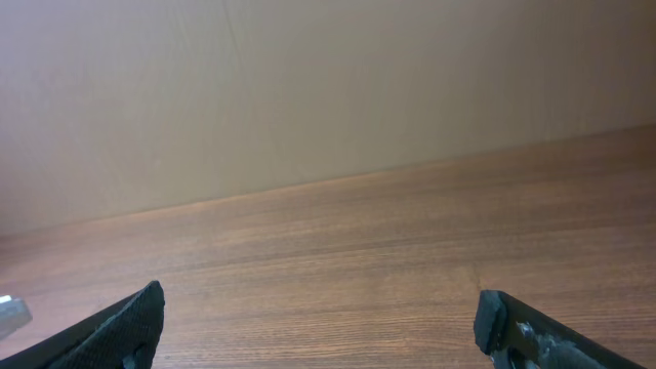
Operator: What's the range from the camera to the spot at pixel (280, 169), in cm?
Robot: It's roughly 65.0 centimetres from the lens.
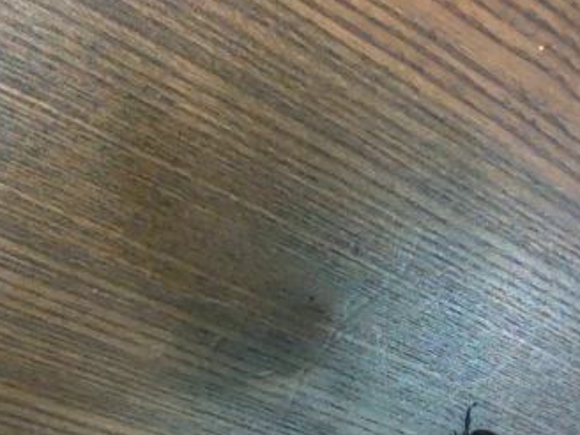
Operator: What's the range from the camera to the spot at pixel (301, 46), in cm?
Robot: It's roughly 10.2 centimetres from the lens.
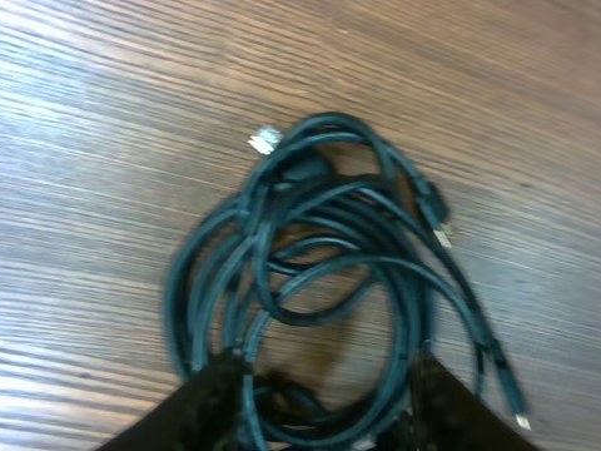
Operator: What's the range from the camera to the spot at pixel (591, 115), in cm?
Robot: It's roughly 20.6 centimetres from the lens.
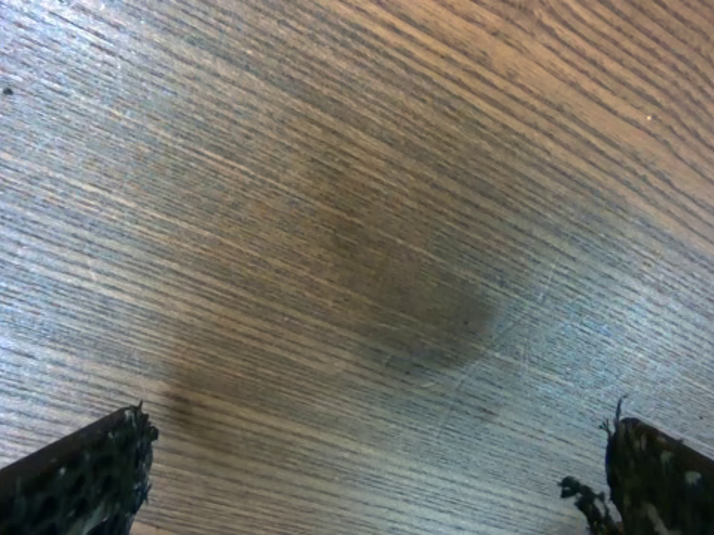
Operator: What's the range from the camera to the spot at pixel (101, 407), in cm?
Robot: It's roughly 10.7 centimetres from the lens.
